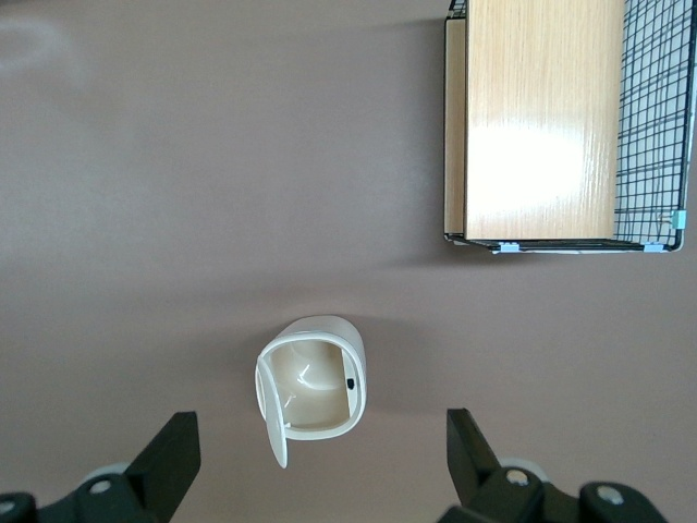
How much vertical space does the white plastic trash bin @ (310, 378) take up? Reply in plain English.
Its top is 232mm up.

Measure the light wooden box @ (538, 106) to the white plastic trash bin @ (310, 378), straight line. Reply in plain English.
Close to 475mm.

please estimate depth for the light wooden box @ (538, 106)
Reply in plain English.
I'd estimate 441mm.

